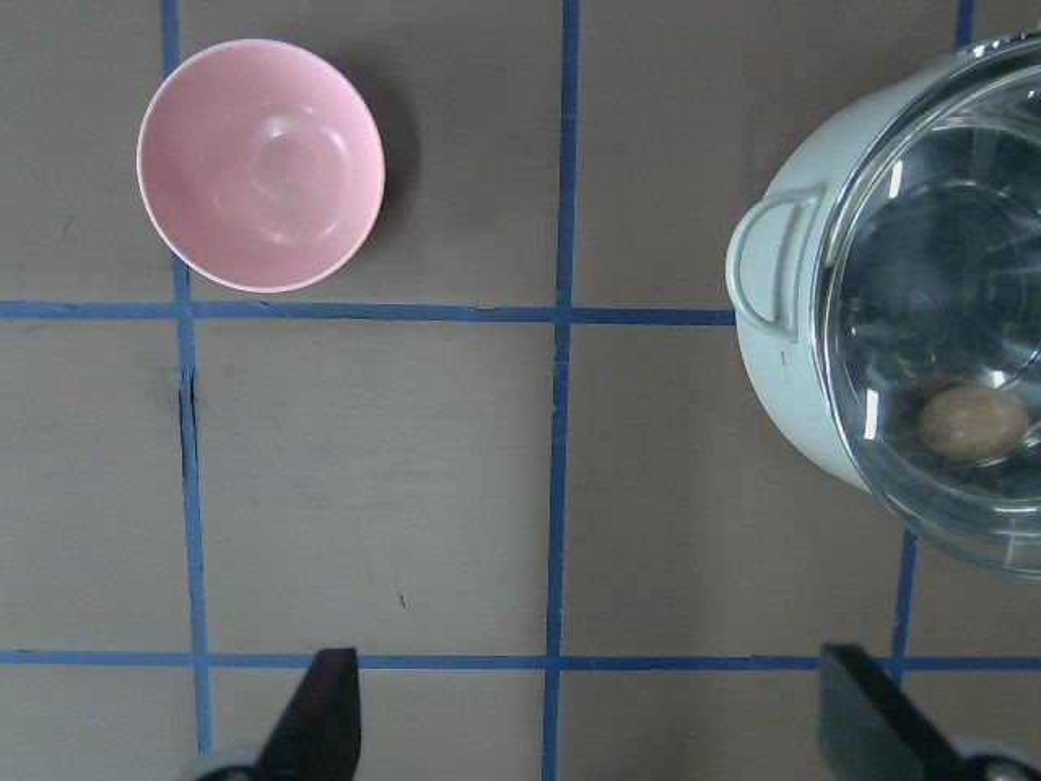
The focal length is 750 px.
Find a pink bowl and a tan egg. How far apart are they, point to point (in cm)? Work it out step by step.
Pink bowl: at (261, 163), depth ≈ 45.7 cm
Tan egg: at (971, 418), depth ≈ 42.3 cm
Gap in the image plane ≈ 44.0 cm
Depth gap = 45.7 - 42.3 = 3.4 cm
Distance = √(gap in the image plane² + depth gap²) = √(44.0² + 3.4²) = 44.1 cm
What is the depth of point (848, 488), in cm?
50.2
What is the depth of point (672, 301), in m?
0.481
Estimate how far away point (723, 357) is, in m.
0.488
